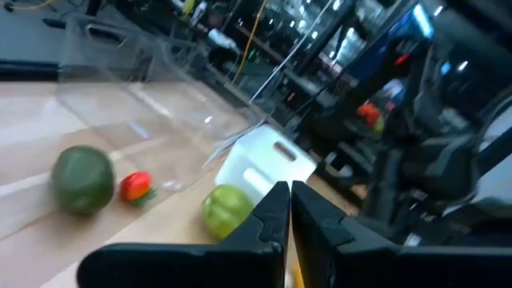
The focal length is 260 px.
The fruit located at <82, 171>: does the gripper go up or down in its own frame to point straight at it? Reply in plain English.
For pointing at the fruit located at <82, 171>, the required vertical shift in the gripper's frame is down.
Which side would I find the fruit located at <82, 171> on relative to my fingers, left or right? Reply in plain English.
The fruit located at <82, 171> lies to the gripper's left.
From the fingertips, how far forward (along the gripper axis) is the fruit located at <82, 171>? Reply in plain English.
The forward distance from the fingertips along the gripper's axis to the fruit located at <82, 171> is 11.1cm.
